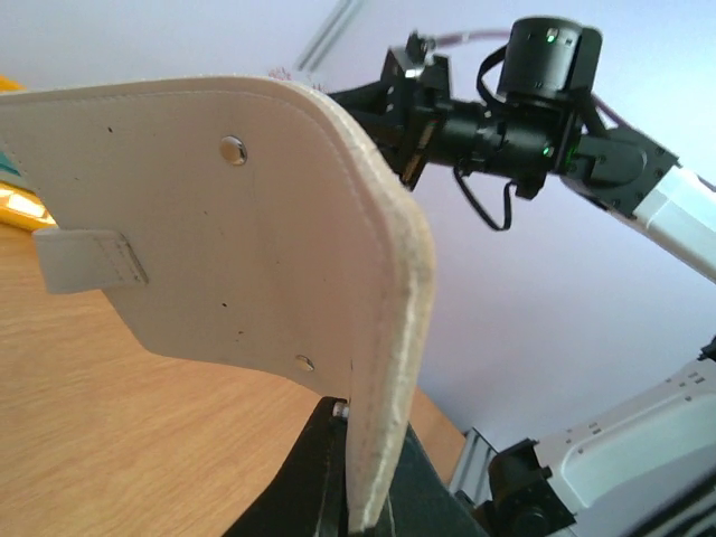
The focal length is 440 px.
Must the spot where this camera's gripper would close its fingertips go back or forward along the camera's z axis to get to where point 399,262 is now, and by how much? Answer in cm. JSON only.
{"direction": "back", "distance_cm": 3.5}

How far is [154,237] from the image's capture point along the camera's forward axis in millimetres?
130

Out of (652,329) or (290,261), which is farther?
(652,329)

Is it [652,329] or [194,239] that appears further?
[652,329]

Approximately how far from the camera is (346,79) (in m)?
0.87

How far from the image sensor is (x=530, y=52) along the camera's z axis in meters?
0.34

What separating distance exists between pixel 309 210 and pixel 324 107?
0.075 ft

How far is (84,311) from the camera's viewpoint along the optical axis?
1.342ft

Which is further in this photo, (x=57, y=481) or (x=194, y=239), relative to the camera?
(x=57, y=481)

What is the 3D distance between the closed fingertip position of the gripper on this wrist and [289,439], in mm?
407

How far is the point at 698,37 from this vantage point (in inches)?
25.40

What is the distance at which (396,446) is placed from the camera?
0.07 m

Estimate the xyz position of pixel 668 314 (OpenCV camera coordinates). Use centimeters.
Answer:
(48.8, 7.7, 67.4)

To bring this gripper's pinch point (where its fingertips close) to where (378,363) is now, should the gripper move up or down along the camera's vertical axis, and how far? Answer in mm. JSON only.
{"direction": "up", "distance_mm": 19}

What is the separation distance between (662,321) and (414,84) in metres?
0.60

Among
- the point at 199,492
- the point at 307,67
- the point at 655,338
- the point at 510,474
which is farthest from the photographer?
the point at 307,67

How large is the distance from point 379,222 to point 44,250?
13.0cm

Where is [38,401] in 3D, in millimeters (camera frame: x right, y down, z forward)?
(-232, 100, 319)

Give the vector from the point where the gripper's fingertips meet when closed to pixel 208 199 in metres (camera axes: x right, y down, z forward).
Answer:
(-0.039, -0.051, 0.018)

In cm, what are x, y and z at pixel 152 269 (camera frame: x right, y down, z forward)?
(-6.5, 0.1, 13.9)

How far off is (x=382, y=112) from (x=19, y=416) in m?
0.35

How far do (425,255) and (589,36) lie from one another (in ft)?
1.23

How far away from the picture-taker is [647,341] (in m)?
0.69

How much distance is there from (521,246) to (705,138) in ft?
0.99

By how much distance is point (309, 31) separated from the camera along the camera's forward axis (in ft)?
2.79

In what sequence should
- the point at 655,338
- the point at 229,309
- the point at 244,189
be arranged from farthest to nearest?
the point at 655,338 > the point at 229,309 > the point at 244,189

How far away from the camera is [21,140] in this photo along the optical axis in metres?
0.12
